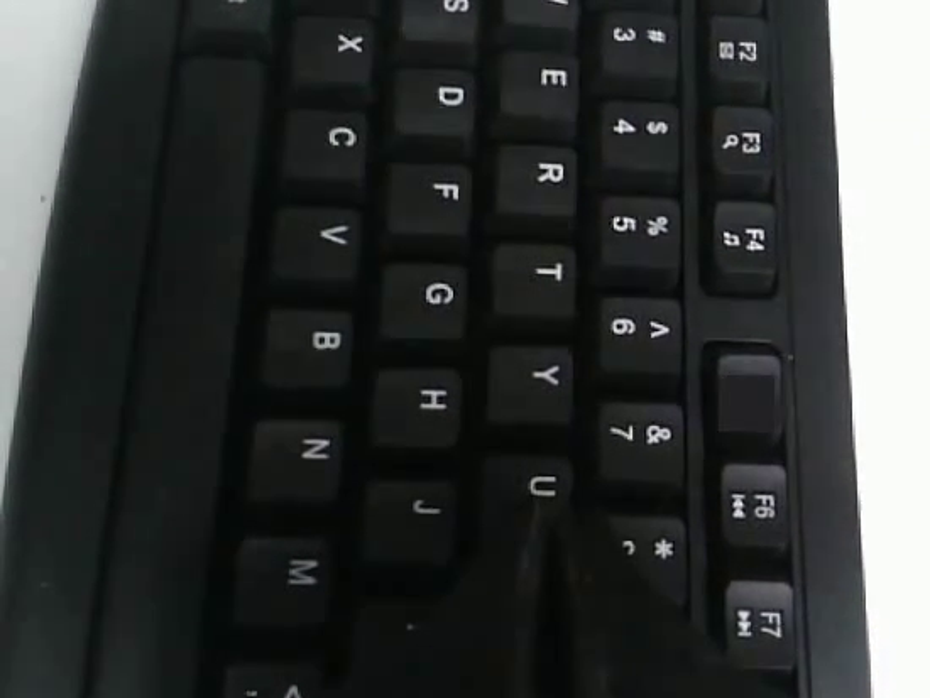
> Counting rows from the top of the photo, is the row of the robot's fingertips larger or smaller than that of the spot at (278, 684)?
smaller
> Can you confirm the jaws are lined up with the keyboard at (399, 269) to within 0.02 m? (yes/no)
no
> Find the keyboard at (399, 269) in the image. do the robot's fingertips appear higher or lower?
lower
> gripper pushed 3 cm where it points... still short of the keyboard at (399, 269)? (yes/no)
yes
